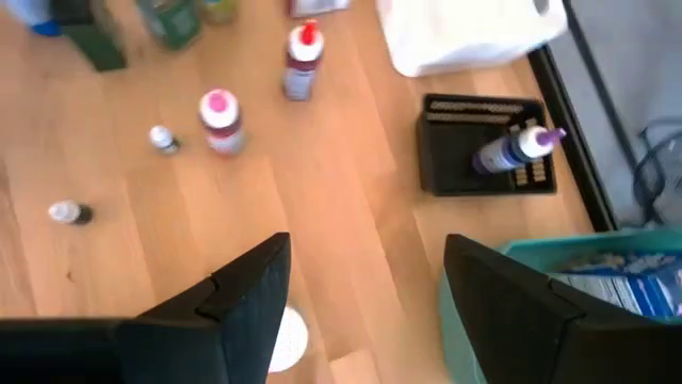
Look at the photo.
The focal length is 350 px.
(1) alignment move for the teal bin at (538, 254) in m?
Solution: right by 0.224, down by 0.159
(2) remaining TCP advance to the teal bin in m? Just the number.
Solution: 0.260
